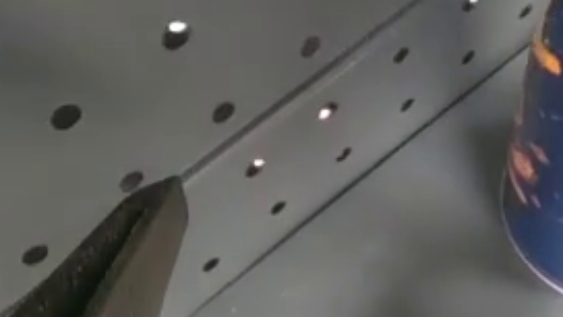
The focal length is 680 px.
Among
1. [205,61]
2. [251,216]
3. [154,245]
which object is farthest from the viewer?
[251,216]

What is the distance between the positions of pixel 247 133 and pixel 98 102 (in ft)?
0.132

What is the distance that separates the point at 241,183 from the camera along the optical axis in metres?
0.177

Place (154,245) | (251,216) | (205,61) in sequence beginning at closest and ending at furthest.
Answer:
(154,245) < (205,61) < (251,216)

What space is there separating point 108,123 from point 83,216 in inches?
0.95

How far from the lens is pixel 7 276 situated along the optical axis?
0.150 metres

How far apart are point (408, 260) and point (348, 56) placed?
0.204 feet

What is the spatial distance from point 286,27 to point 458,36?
0.063 meters

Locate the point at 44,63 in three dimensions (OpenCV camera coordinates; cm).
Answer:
(-3.9, -1.5, 12.4)

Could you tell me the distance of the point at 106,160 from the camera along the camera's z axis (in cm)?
14.6

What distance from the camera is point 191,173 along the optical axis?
163mm

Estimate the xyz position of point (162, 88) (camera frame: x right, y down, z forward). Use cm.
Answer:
(-2.3, -1.3, 14.3)

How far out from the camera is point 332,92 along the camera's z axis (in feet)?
0.574

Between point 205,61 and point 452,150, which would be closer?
point 205,61

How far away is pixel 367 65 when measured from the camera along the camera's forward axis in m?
0.177

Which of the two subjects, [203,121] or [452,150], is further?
[452,150]

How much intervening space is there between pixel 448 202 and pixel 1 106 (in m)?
0.124

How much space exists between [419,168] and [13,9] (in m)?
0.126

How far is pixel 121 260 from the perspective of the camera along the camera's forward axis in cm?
10.7

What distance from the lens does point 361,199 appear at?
0.674 ft

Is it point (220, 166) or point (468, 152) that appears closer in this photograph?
point (220, 166)

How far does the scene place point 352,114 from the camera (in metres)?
0.187

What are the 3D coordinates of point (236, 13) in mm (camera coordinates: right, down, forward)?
(-8, -28, 142)
